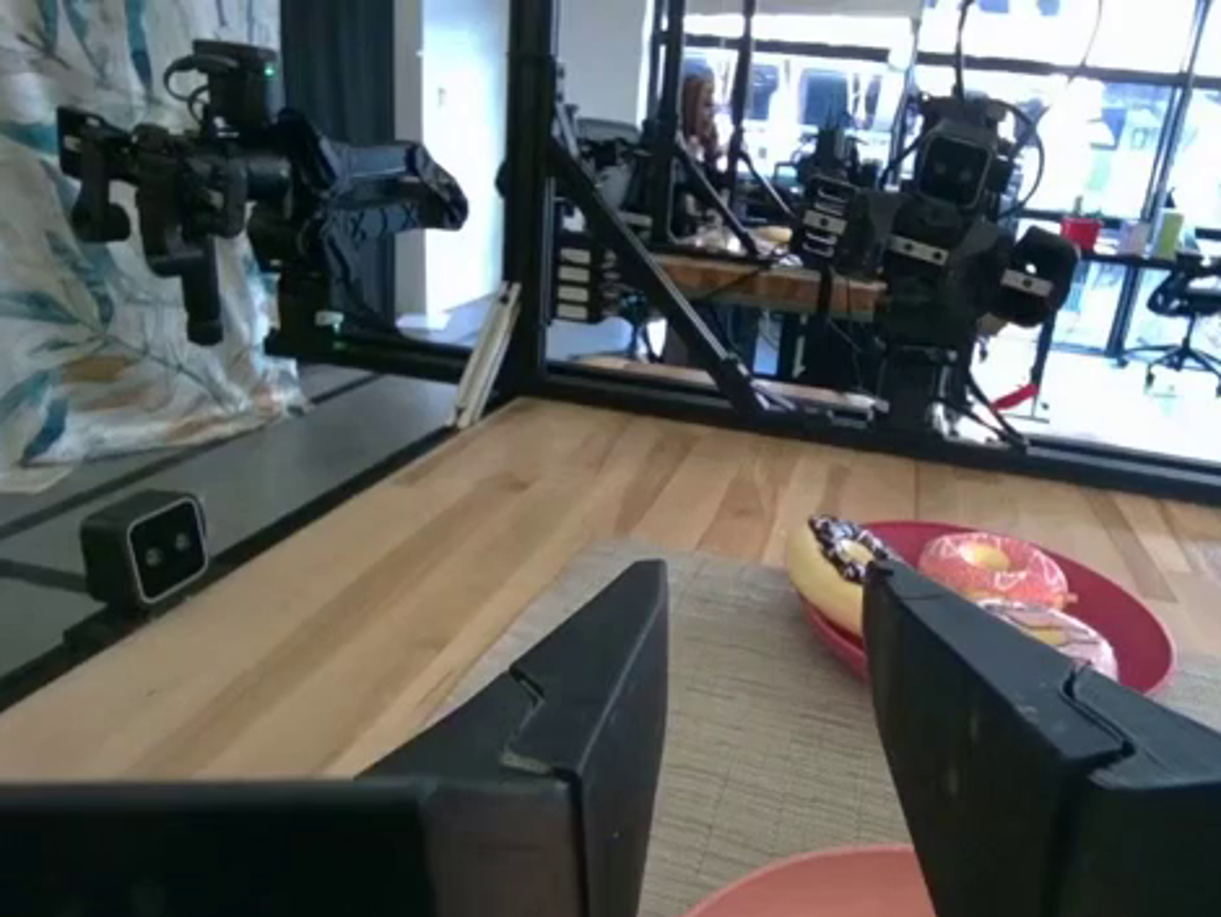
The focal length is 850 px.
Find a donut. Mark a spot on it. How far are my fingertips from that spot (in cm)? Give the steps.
Where the fingertips would meet: pixel (784, 611), depth ≈ 10.9 cm
Donut: pixel (985, 567), depth ≈ 48.0 cm
Ahead = object depth − fingertip depth = 48.0 − 10.9 = 37.1 cm
Right of the fingertips ≈ 15.1 cm
Down from the fingertips ≈ 3.8 cm
Total distance = √(ahead² + right² + down²) = √(37.1² + 15.1² + 3.8²) = 40.2 cm
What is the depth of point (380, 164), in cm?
94.0
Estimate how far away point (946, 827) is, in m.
0.081
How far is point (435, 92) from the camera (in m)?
3.646
